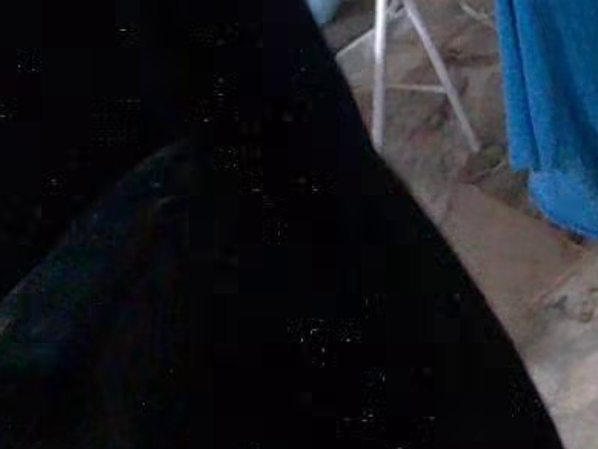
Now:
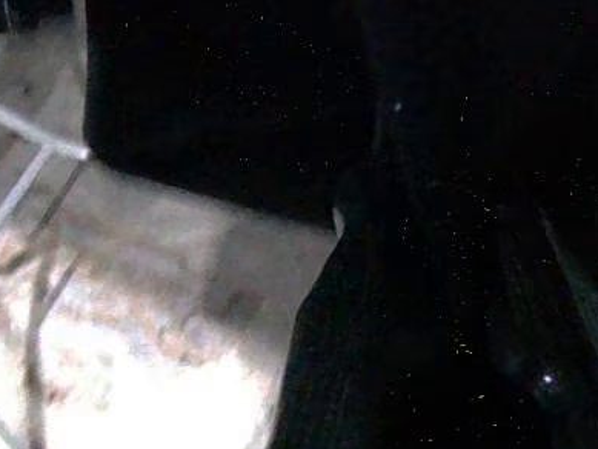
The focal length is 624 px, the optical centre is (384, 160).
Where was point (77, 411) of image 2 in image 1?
out of view
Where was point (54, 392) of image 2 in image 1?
out of view
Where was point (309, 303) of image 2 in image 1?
on the gripper
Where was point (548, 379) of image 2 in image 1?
on the gripper
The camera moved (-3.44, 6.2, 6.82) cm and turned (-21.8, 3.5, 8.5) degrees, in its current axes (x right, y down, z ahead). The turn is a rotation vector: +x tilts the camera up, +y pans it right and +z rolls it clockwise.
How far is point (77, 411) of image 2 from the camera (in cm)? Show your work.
Match in image 1: out of view, so can't triangulate
Depth by eye: about 84.3 cm
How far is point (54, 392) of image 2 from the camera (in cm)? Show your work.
Match in image 1: out of view, so can't triangulate
Depth by eye: about 87.0 cm
